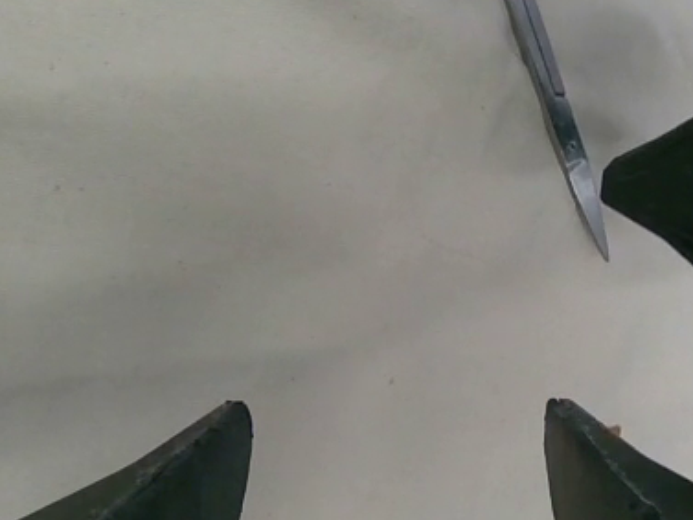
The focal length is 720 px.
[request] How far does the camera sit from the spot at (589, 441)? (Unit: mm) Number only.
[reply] 111
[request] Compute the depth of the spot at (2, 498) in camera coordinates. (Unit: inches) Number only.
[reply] 7.0
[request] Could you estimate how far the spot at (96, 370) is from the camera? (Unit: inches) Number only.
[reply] 7.2
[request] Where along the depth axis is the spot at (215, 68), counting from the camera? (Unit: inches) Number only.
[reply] 7.2
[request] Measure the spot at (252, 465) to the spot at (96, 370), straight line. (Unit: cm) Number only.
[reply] 5.3
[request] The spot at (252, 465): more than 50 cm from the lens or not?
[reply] No
